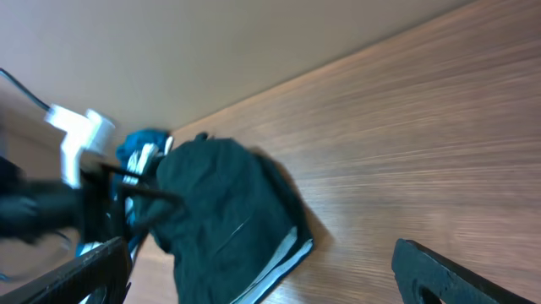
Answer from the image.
* **the cloth near x=235, y=236 left-right offset:** 5.0 centimeters left
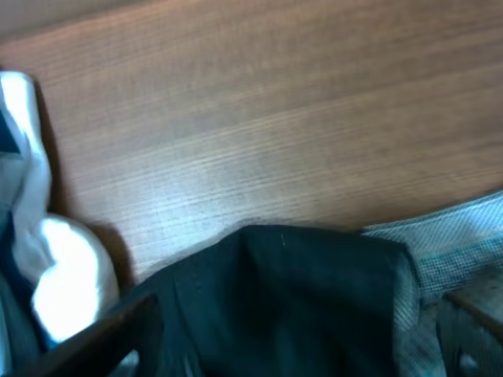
* **the black cloth near x=277, y=300 left-right offset:** 1.2 centimeters left
